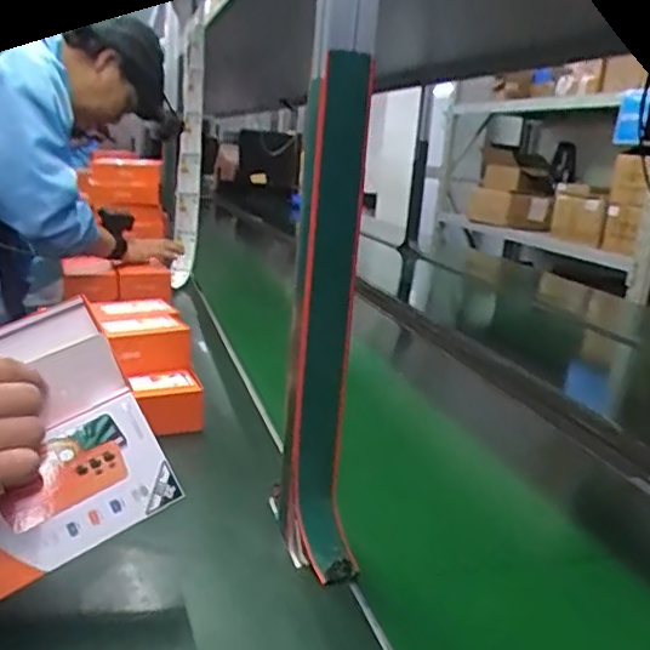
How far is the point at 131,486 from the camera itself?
55.3 centimetres

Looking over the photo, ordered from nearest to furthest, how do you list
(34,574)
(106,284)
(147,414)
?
(34,574), (147,414), (106,284)

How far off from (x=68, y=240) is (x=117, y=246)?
0.13 meters

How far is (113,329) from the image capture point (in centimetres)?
94.7

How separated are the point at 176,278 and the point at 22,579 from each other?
1271mm

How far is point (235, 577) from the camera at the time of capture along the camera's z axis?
601 millimetres

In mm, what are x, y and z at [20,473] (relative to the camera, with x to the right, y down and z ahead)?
(-209, 102, 478)

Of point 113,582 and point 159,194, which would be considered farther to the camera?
point 159,194

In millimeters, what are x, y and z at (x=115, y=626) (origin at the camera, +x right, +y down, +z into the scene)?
(-159, 229, 529)

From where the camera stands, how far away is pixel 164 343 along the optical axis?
0.94 m

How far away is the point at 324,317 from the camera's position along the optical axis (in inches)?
24.48

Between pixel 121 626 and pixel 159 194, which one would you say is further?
pixel 159 194

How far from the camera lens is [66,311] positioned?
22.75 inches

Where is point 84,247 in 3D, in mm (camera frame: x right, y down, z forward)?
(-466, -149, 1349)

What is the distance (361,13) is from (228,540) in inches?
18.95

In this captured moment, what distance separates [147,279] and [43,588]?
831mm

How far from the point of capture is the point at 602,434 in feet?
3.33

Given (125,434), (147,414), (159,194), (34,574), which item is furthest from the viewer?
(159,194)

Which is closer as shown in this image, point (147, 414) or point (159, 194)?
point (147, 414)

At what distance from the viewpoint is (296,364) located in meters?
0.63

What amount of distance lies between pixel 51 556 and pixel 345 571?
240 millimetres

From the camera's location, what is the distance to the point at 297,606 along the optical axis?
1.858ft

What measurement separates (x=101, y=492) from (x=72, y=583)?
104mm
